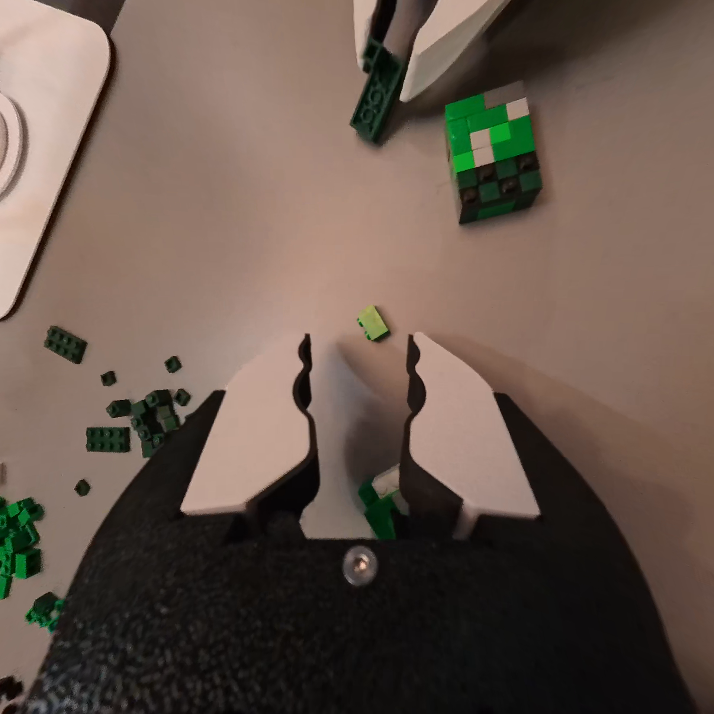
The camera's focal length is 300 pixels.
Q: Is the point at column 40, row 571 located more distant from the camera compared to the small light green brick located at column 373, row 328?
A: Yes.
